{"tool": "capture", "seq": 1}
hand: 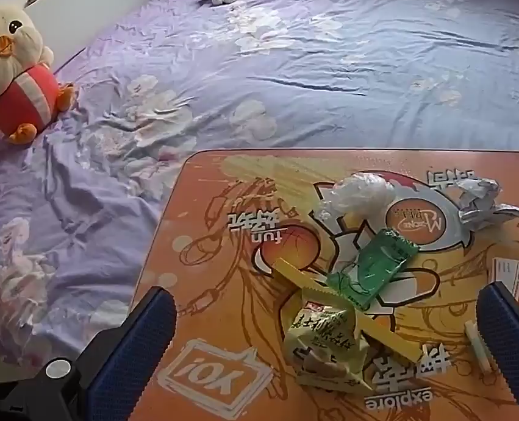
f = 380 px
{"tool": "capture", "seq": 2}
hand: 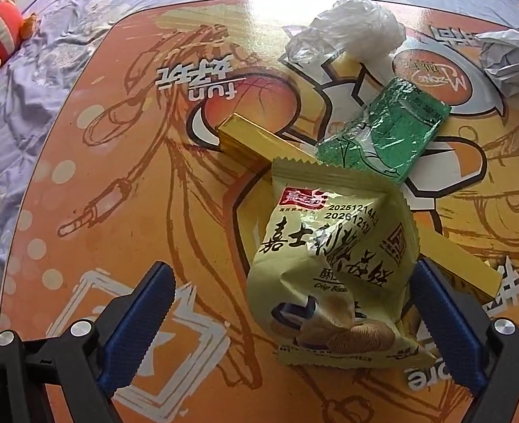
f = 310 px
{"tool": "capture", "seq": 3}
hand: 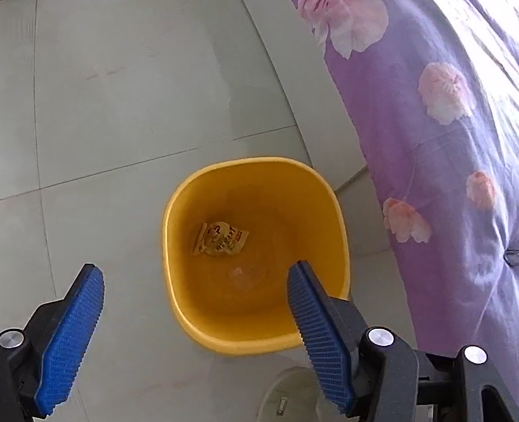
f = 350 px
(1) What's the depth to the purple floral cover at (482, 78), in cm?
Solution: The purple floral cover at (482, 78) sits about 35.6 cm away.
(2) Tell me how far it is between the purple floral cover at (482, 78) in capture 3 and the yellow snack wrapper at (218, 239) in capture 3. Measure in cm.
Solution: I get 47.9 cm.
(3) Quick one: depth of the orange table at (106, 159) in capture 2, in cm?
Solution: Estimated at 16.9 cm.
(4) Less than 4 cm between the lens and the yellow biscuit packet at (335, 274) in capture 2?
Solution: no
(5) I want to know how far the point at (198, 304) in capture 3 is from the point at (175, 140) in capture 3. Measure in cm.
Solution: Looks like 43.9 cm.
